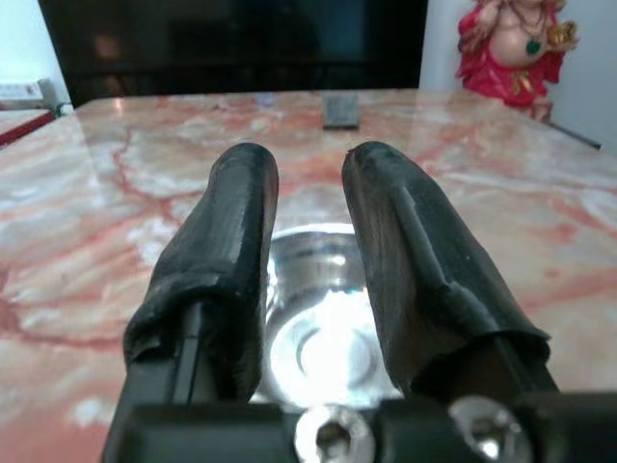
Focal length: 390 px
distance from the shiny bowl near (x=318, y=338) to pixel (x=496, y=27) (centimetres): 116.8
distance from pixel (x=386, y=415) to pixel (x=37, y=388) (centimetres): 24.8
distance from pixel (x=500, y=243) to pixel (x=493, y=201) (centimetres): 8.5
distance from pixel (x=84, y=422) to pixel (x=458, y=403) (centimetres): 21.7
